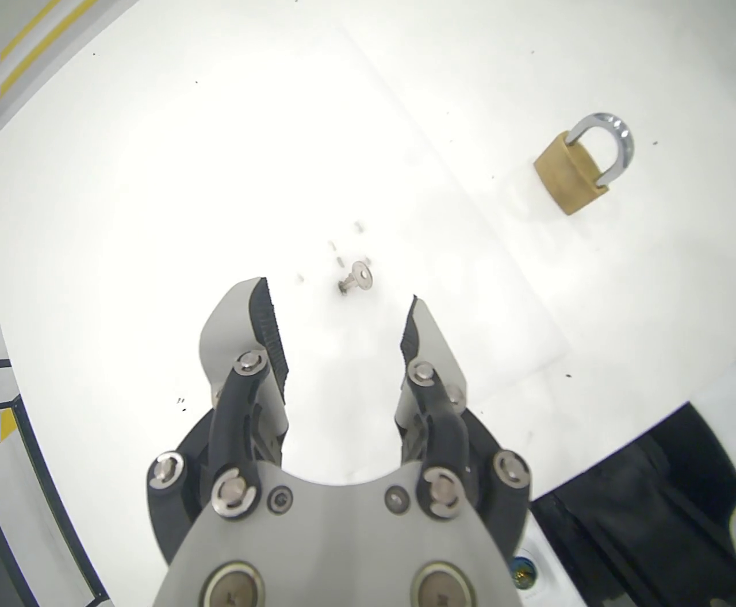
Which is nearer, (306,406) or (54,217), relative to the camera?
(306,406)

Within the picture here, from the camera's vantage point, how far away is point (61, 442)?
8.95 inches

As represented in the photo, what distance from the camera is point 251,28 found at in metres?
0.232

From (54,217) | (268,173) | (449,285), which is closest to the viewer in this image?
(449,285)

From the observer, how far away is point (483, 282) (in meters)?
0.191

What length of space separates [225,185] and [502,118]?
22.3 cm

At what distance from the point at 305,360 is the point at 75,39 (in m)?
0.427

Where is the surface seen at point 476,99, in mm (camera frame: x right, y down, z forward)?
(98, -159, 202)

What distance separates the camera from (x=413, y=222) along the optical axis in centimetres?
20.2

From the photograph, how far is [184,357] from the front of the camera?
217 millimetres

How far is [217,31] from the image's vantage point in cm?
23.6

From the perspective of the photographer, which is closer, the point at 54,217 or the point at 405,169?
the point at 405,169

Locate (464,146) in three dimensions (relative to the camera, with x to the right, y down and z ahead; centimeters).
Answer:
(8.6, -12.0, 20.1)

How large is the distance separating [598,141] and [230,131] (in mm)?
291

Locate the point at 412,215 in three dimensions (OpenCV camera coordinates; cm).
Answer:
(4.7, -6.7, 20.2)

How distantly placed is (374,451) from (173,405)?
160mm

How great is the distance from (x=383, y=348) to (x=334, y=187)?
12.8 centimetres

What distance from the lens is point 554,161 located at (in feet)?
0.564

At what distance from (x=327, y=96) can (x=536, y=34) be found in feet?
0.575

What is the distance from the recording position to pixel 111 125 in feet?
0.804

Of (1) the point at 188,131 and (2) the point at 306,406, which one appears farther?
(1) the point at 188,131

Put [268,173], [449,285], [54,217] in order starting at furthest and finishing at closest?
1. [54,217]
2. [268,173]
3. [449,285]

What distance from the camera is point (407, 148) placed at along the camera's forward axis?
0.206 m
